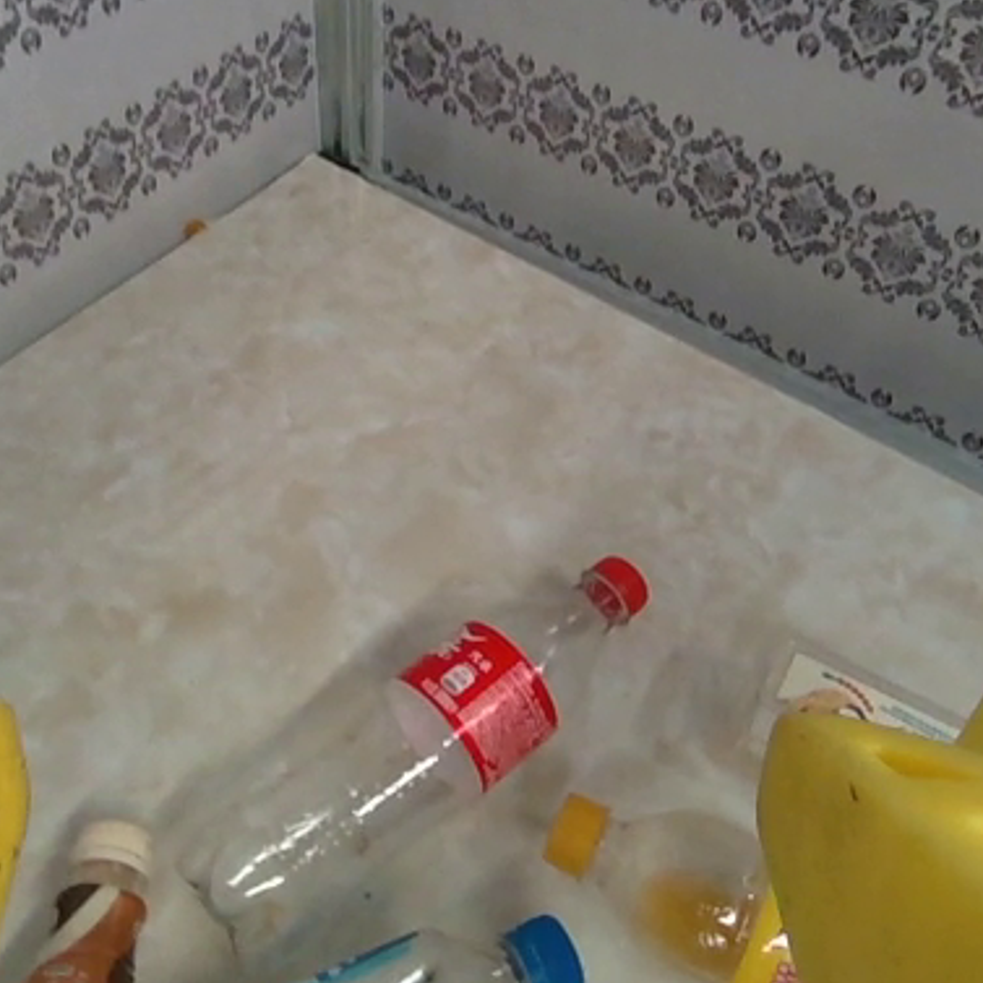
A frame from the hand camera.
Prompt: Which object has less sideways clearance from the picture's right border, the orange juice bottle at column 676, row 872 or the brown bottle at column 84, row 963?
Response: the orange juice bottle

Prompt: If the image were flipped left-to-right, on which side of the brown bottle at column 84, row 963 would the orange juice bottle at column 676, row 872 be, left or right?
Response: left

